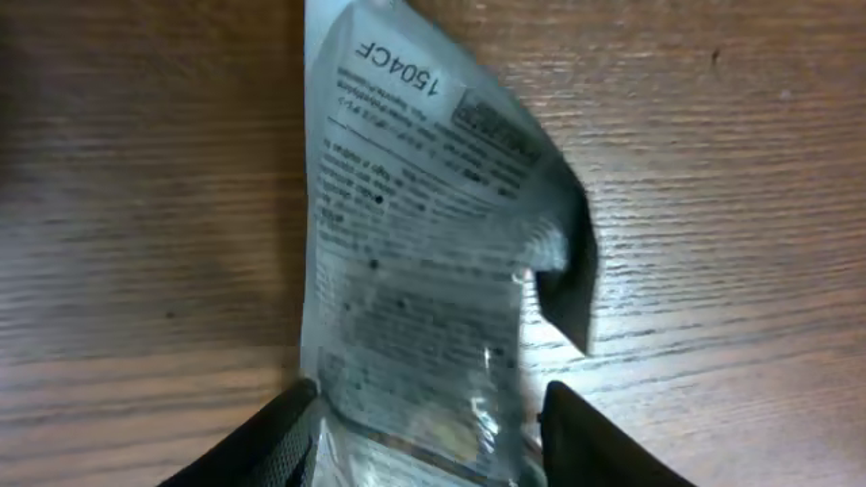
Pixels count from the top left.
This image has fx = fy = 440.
[request] Operator question: how far should I jog the arm left/right and up/down to center on the packet @ (421, 257) (cm)? No need to be exact. Digits only. Positive means right and up.
[reply] [+0, +3]
